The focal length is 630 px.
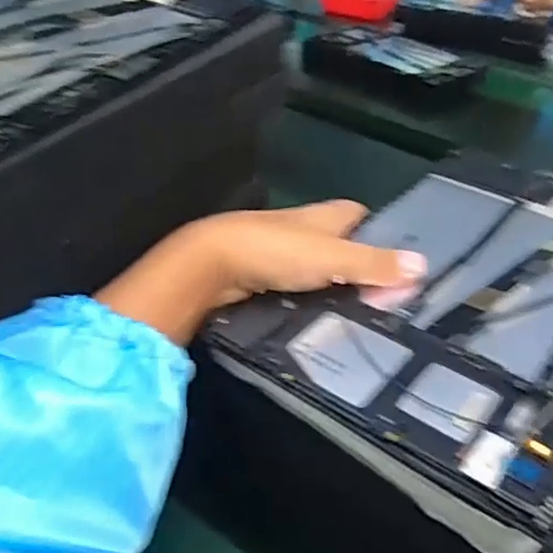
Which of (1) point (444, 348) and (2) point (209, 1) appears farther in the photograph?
(2) point (209, 1)

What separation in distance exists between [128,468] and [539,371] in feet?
0.522

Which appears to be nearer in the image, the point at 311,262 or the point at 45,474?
the point at 45,474

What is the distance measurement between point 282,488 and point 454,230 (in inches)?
6.52

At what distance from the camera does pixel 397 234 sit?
13.16 inches

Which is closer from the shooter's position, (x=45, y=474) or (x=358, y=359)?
(x=45, y=474)

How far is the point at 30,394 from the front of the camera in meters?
0.194

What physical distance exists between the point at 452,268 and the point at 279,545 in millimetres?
167

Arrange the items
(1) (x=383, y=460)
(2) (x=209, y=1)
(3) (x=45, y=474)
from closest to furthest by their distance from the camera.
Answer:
1. (3) (x=45, y=474)
2. (1) (x=383, y=460)
3. (2) (x=209, y=1)

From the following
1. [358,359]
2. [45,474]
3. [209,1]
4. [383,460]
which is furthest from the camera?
[209,1]

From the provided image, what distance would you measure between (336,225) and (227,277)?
0.230 ft

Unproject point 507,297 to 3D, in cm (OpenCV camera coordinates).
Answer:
(10.7, 1.0, 28.7)

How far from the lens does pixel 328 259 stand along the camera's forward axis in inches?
10.83

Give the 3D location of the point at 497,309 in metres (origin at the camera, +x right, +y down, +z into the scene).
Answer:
(0.100, 0.015, 0.281)

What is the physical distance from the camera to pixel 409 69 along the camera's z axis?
0.866 m

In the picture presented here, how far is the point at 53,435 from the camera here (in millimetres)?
194

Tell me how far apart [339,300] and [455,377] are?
6.4 centimetres

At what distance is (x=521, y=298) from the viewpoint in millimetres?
287

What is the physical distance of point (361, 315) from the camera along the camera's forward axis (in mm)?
274

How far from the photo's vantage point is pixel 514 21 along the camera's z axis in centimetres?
98.2

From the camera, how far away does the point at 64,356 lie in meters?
0.220

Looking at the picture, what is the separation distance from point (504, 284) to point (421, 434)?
0.341ft

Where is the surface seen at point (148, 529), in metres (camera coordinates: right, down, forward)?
(-0.046, 0.092, 0.229)
